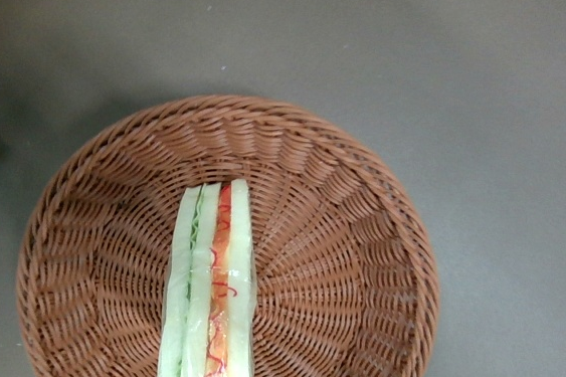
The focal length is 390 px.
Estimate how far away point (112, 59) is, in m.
0.292
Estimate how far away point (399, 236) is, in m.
0.252
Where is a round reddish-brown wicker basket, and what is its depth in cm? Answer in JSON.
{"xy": [348, 310], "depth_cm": 30.7}
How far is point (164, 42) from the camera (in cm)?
28.9
